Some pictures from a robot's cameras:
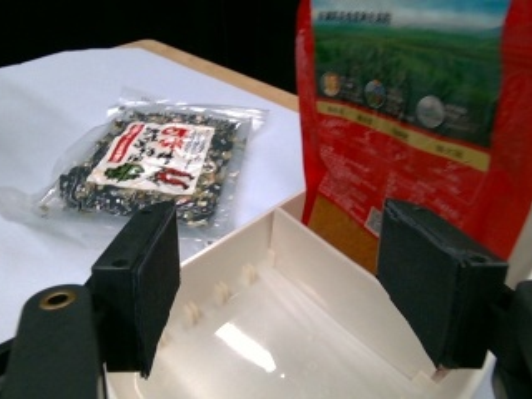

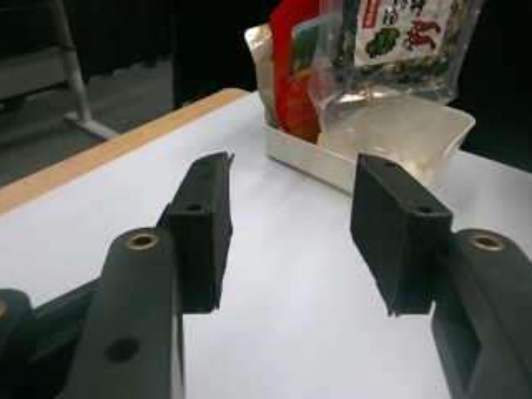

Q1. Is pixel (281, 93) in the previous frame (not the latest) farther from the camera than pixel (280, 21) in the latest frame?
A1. Yes

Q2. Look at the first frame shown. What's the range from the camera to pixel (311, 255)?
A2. About 23.9 centimeters

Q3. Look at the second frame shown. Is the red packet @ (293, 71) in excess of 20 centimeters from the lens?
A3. Yes

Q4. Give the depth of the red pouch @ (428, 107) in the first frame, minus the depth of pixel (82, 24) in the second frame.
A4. -193.1 centimeters

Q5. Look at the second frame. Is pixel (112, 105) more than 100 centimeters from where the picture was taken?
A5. Yes

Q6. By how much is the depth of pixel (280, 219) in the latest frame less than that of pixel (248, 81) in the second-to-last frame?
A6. 18.0 centimeters

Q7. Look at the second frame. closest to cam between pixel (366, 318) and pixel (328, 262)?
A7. Pixel (366, 318)

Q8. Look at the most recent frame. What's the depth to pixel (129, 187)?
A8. About 42.5 centimeters

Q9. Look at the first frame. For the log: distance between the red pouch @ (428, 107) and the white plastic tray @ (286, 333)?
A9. About 15.9 centimeters

